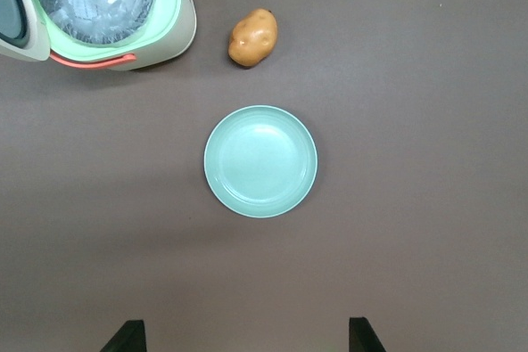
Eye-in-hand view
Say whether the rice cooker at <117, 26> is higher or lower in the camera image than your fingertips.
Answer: Higher
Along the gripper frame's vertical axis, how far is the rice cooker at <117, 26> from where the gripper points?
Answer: Up 225 mm
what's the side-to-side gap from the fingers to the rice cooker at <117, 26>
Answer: Left 179 mm
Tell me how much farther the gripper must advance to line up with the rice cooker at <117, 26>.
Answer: Approximately 286 mm
